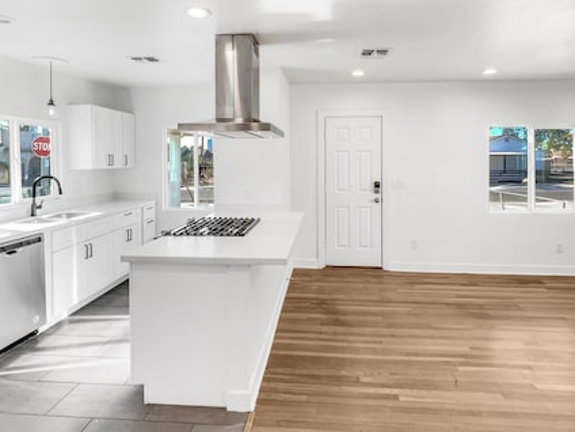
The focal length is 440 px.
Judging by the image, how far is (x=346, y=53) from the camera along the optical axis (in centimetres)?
390

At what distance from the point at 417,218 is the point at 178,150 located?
329cm

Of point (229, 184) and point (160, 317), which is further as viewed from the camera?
point (229, 184)

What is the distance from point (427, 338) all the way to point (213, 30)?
9.71 feet

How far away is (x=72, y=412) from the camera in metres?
2.72

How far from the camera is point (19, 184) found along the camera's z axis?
4.50m

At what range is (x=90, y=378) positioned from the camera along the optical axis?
123 inches

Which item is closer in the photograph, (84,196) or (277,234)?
(277,234)

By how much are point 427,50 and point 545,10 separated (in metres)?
1.17

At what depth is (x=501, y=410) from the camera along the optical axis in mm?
2709

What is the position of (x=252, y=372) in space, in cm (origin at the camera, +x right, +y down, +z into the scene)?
(-21, 93, 280)

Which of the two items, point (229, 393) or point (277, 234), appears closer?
point (229, 393)

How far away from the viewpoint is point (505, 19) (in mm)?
2938

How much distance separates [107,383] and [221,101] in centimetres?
212

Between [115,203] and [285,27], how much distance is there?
3.53 metres

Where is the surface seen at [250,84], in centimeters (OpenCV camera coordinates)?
(-29, -101, 335)

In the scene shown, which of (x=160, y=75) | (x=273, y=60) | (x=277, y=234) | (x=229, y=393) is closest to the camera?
(x=229, y=393)

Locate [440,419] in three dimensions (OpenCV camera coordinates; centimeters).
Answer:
(87, 114, 263)

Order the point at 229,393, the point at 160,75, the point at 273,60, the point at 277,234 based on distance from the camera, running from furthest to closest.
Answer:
the point at 160,75 > the point at 273,60 > the point at 277,234 > the point at 229,393

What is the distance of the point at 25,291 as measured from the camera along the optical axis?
3557 millimetres

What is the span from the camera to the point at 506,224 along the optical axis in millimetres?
5546

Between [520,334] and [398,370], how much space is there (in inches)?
52.1

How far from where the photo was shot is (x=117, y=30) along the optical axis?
3211 mm
